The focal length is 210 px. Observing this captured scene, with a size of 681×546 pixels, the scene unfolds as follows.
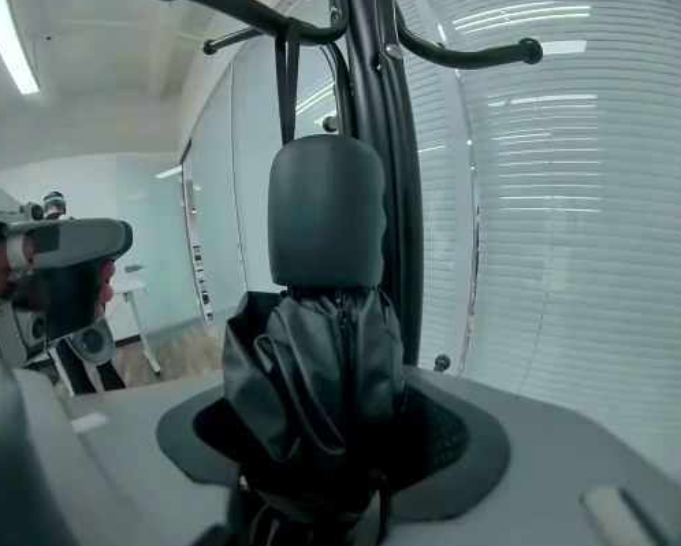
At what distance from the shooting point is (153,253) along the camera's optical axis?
96.57 inches

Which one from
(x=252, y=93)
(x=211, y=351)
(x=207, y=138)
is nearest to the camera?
(x=252, y=93)

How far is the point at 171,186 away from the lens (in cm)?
253.4

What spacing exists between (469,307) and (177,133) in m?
4.218

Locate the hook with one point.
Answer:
(241, 7)

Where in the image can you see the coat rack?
[372,141]

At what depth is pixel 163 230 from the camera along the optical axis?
253.1cm

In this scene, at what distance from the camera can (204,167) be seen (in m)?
1.610

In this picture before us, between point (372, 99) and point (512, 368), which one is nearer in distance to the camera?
point (372, 99)

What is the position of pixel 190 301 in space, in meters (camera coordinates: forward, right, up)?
(2.893, -2.430, -0.480)

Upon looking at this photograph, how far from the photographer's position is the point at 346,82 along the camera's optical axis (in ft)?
0.386

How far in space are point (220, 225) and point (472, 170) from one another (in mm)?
1604

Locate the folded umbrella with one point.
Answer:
(315,360)

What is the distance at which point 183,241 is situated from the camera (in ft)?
9.111

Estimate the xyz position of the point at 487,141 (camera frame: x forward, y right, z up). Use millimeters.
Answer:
(356, 329, 289)

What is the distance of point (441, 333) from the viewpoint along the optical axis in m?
0.526

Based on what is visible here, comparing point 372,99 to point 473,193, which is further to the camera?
point 473,193

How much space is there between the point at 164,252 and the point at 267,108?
2.966 m

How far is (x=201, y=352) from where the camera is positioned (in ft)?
7.364

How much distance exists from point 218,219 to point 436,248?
5.261 feet
